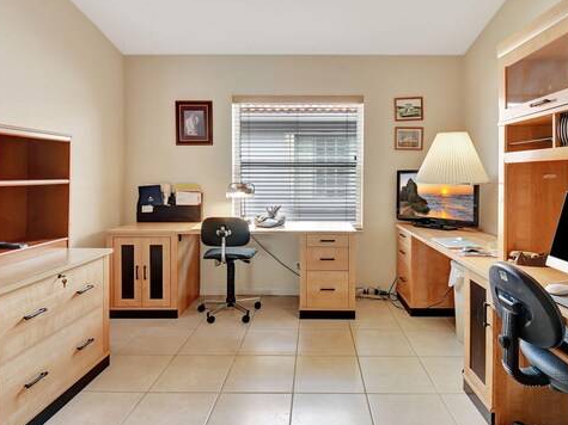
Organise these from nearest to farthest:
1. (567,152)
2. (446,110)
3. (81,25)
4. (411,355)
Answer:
(567,152)
(411,355)
(81,25)
(446,110)

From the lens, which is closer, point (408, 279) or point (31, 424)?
point (31, 424)

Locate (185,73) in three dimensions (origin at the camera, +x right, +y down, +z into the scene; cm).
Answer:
(-103, -147, 392)

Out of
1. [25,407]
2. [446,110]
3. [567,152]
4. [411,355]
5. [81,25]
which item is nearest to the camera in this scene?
[567,152]

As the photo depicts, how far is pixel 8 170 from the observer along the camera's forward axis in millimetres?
2409

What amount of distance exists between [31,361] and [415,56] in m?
4.03

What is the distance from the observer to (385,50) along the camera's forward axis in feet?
12.3

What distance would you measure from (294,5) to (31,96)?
2121mm

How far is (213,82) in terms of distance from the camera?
12.9 ft

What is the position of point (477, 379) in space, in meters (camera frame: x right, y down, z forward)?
(1.08, 0.93, 2.05)

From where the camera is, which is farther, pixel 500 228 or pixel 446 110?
pixel 446 110

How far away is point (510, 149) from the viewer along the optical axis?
202cm

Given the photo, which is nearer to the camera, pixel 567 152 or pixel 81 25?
pixel 567 152

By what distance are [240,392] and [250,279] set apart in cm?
187

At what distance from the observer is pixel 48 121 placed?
280 cm

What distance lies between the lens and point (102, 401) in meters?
2.15

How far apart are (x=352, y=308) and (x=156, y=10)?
3129mm

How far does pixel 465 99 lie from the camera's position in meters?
3.74

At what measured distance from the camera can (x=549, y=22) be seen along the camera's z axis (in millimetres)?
1677

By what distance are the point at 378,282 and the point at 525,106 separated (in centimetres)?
252

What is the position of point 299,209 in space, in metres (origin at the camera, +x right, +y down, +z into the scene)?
(0.17, -0.03, 4.06)

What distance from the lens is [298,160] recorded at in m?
4.02

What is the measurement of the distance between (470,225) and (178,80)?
3254mm
